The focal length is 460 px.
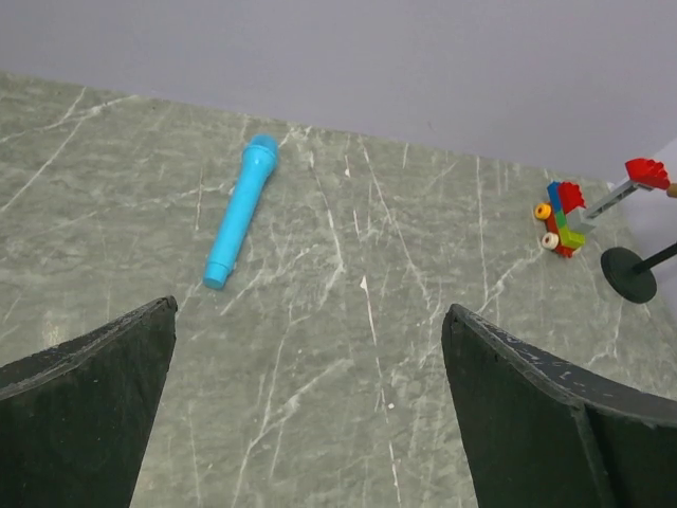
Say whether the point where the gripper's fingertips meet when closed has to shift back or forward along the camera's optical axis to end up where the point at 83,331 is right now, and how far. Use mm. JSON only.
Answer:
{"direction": "forward", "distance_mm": 320}

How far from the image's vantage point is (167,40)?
0.59m

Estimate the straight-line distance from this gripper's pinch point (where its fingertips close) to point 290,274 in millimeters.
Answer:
446

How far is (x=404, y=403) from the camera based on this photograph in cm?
55.7

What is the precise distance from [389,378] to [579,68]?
55.8 cm

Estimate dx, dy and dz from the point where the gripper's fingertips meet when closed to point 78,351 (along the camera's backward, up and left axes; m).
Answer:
(0.053, -0.003, 0.046)

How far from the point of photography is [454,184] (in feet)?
2.61

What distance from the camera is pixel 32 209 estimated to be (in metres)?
0.51

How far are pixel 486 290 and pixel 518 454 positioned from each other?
636mm

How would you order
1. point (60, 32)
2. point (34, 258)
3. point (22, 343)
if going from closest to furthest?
point (22, 343) → point (34, 258) → point (60, 32)

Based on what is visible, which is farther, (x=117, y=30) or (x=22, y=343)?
(x=117, y=30)

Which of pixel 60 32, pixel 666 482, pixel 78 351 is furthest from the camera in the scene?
pixel 60 32

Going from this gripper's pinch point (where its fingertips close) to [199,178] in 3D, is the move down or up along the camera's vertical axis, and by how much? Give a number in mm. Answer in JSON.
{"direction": "up", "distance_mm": 121}

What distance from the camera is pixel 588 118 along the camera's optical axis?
31.96 inches

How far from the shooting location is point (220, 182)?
0.63 m

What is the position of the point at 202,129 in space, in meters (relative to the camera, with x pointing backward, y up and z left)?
(-0.662, 0.182, 0.199)

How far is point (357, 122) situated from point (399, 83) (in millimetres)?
97

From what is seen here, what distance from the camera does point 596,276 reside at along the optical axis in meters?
0.80

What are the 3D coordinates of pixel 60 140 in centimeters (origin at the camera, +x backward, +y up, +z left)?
(-57.3, 14.6, 35.6)

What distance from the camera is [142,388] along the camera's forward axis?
0.12m

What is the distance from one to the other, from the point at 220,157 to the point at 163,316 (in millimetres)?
546

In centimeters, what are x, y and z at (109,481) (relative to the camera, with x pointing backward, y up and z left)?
(-10.3, -5.3, 5.3)

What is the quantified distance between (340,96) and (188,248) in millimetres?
337

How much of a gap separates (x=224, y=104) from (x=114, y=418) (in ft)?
2.15

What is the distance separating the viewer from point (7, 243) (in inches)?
19.15
